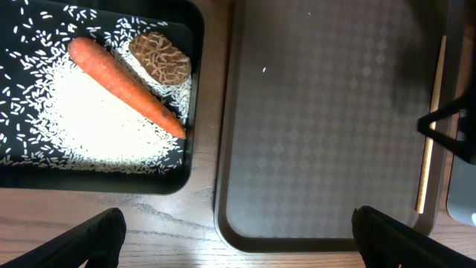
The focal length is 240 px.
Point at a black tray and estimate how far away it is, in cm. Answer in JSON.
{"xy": [179, 12], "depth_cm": 24.7}
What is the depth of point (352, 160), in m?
0.309
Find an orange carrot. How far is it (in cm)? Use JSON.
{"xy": [94, 60], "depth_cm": 22.1}
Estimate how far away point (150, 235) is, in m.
0.270
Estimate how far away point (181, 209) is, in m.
0.274
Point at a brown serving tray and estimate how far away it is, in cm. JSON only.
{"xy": [335, 59], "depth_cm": 29.5}
